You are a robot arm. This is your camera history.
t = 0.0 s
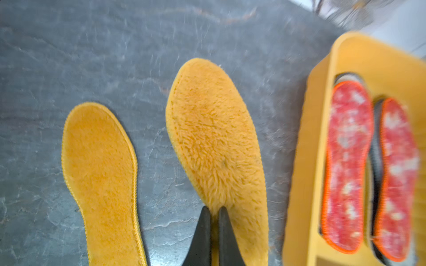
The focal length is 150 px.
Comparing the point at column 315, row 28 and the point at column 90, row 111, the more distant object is the point at column 315, row 28.
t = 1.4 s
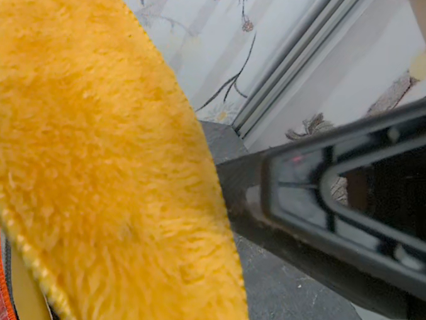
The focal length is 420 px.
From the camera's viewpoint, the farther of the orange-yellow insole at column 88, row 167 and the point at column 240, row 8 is the point at column 240, row 8.
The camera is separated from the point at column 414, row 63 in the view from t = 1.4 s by 0.72 meters.
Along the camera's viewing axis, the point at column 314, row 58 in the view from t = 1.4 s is 0.80 meters out.
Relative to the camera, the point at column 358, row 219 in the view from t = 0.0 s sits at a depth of 0.19 meters.
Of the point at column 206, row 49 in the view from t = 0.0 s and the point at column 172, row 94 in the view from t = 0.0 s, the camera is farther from the point at column 206, row 49 in the view from t = 0.0 s.
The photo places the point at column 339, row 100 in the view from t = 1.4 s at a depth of 0.78 meters.
